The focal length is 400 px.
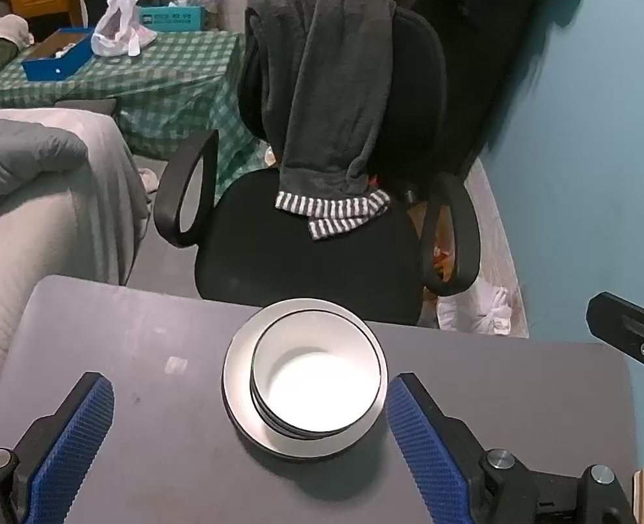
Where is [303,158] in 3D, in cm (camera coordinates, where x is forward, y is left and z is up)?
(84.9, 3.7, 22.3)

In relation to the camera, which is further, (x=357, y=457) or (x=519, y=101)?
(x=519, y=101)

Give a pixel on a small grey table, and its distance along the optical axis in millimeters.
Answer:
(153, 467), 345 millimeters

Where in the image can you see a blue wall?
(641,155)

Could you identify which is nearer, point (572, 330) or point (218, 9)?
point (572, 330)

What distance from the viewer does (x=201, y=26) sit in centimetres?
155.7

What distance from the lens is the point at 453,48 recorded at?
0.86 m

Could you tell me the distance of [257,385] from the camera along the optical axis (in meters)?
0.31

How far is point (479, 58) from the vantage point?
2.884ft

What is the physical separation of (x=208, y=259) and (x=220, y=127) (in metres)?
0.77

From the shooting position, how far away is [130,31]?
1292mm

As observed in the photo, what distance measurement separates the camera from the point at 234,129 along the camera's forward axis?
1.35 m

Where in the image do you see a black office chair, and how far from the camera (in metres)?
[303, 246], 0.794 metres

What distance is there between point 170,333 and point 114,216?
2.520ft

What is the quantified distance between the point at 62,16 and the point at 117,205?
1.42 meters

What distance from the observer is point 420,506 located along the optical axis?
372 mm

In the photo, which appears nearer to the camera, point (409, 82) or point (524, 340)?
point (524, 340)

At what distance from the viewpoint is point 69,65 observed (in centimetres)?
116.5

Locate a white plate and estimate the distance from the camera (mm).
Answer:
[244,415], 368 mm

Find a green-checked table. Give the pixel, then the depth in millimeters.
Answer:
(160,77), 1227 millimeters

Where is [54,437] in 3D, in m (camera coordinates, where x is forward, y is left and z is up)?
(0.073, 0.062, -0.043)

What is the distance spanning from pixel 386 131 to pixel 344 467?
650 mm
